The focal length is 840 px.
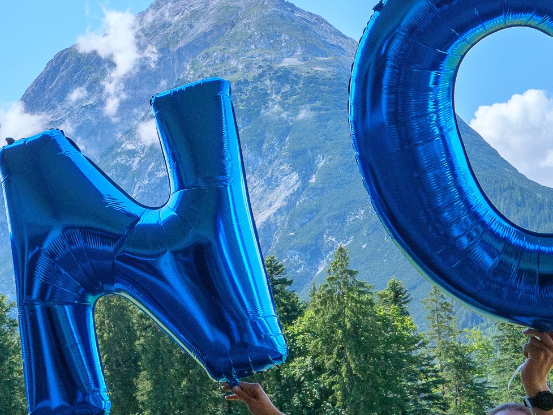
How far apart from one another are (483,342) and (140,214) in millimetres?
35682

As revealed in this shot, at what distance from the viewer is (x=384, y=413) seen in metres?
23.4

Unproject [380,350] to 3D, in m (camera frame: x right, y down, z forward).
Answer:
(2.76, 3.85, 23.31)

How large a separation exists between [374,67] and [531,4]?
19.6 inches

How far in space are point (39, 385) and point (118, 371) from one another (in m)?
23.8

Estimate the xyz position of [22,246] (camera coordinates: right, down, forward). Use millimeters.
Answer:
(-927, 144, 3000)

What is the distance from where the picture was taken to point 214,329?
2.84m

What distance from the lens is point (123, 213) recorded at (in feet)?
9.77

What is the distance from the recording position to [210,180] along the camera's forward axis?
115 inches

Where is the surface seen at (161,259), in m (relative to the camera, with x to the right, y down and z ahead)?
(-0.40, 0.18, 2.91)

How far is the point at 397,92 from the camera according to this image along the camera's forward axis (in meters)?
2.73

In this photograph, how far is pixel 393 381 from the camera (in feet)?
77.6

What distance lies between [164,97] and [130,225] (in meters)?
0.47

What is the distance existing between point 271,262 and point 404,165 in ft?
71.4

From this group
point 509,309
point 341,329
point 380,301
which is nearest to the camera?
point 509,309

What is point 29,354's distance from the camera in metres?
2.99

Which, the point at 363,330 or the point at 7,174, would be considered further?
the point at 363,330

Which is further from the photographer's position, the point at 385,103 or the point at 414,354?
the point at 414,354

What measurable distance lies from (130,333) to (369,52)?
24185mm

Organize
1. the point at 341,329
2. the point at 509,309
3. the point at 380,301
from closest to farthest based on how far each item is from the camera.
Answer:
1. the point at 509,309
2. the point at 341,329
3. the point at 380,301

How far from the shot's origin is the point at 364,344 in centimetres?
2316

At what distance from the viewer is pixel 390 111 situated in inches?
108
